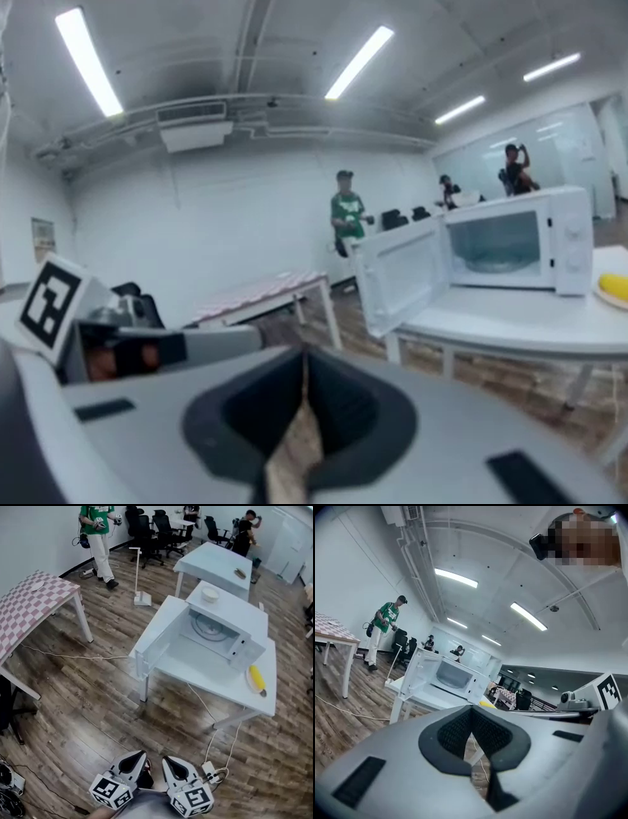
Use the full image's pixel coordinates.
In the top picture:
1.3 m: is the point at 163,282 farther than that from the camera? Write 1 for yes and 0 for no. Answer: 1
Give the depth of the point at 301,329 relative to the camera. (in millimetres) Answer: I'd estimate 2207 mm.
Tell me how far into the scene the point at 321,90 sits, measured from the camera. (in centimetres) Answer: The depth is 305.9 cm.
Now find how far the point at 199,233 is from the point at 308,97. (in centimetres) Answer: Approximately 256.0 cm.
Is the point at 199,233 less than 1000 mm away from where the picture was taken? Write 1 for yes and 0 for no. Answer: 0
